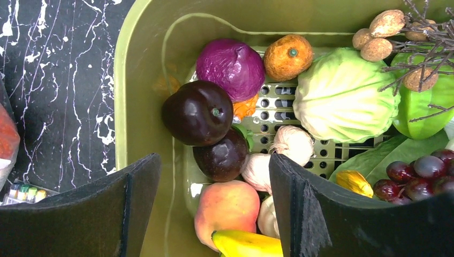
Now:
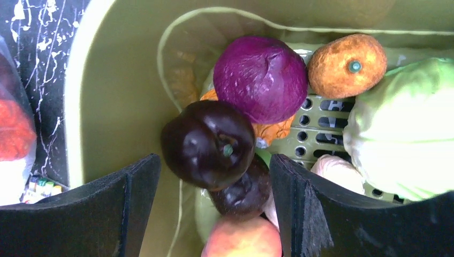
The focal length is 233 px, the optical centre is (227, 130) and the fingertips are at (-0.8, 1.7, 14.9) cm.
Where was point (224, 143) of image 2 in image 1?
[213, 107]
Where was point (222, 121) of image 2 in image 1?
[211, 91]
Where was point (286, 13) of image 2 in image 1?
[246, 20]
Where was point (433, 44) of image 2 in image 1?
[340, 44]
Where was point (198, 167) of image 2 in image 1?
[196, 122]
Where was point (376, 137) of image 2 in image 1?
[313, 98]
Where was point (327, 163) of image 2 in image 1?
[285, 130]
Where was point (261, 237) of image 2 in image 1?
[242, 191]
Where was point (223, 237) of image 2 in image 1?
[213, 194]
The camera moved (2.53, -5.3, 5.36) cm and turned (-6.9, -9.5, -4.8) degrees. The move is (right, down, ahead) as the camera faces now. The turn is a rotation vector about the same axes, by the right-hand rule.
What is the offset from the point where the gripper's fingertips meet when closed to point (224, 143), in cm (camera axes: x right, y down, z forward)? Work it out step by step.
In image 1: (213, 107)
Lens distortion: small
Without the rotation = (213, 107) rotated by (6.9, 9.5, 4.8) degrees = (255, 78)
Parallax in y = 78 - 143 = -65 px
Pixels from centre = 78 - 130 = -52 px
Depth = (focal length * move down - pixels from centre * move ahead) / parallax = (233 * (-5.3) - (-52) * 5.36) / (-65) = (-1234.9 - (-278.72)) / (-65) = -956.18 / (-65) = 14.7 cm
Right of the camera = (x - centre x) * depth / focal length = (224 - 227) * 14.7 / 233 = -0.2 cm
Down from the camera = (y - centre y) * depth / focal length = (143 - 130) * 14.7 / 233 = 0.8 cm
From the fingertips = (right, down, depth) - fingertips = (-0.2, 0.8, 14.7) - (-0.8, 1.7, 14.9) = (0.6, -0.9, -0.2) cm
Is that point where the fingertips would close? yes
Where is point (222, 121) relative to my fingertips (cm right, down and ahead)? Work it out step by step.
In image 1: (211, 91)
Lens distortion: small
Without the rotation = (211, 91) rotated by (6.9, 9.5, 4.8) degrees = (254, 62)
Parallax in y = 62 - 121 = -59 px
Pixels from centre = 62 - 130 = -68 px
Depth = (focal length * move down - pixels from centre * move ahead) / parallax = (233 * (-5.3) - (-68) * 5.36) / (-59) = (-1234.9 - (-364.48)) / (-59) = -870.42 / (-59) = 14.8 cm
Right of the camera = (x - centre x) * depth / focal length = (222 - 227) * 14.8 / 233 = -0.3 cm
Down from the camera = (y - centre y) * depth / focal length = (121 - 130) * 14.8 / 233 = -0.6 cm
From the fingertips = (right, down, depth) - fingertips = (-0.3, -0.6, 14.8) - (-0.8, 1.7, 14.9) = (0.5, -2.3, -0.1) cm
Is that point where the fingertips would close? no
